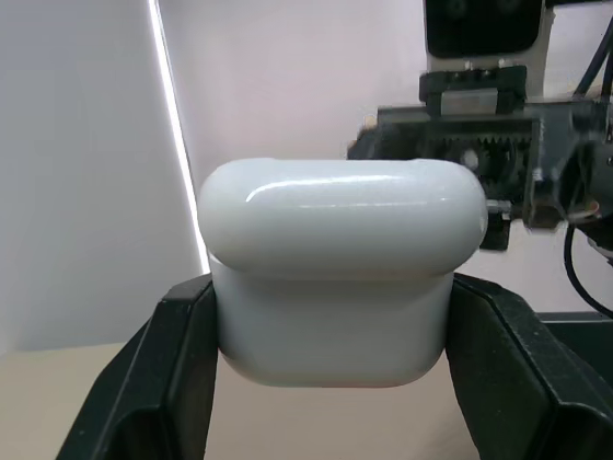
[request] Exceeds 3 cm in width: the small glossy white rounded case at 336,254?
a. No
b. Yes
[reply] b
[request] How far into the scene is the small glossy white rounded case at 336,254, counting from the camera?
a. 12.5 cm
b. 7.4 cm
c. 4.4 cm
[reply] b
